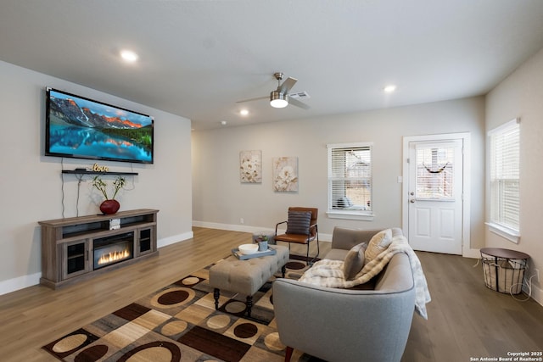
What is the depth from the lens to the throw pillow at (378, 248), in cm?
225.2
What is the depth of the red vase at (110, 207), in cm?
368.4
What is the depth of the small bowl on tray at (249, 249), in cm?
285.0
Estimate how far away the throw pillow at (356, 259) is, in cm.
202.0
